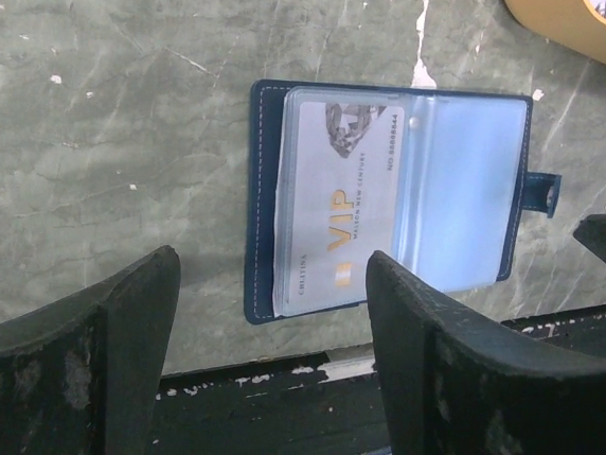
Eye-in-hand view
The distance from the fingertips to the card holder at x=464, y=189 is 0.123 m.
